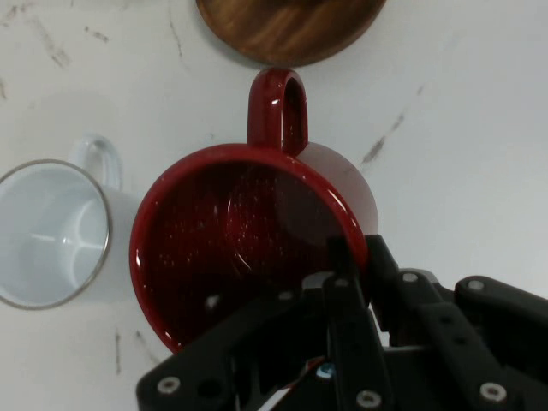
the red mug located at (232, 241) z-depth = 25 cm
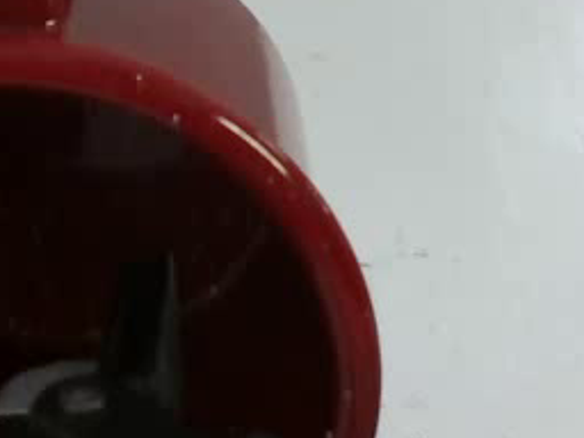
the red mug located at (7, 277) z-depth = 26 cm
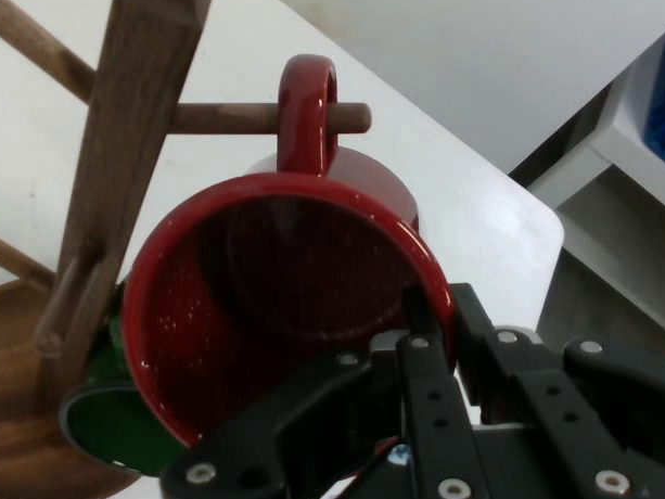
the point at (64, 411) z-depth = 30 cm
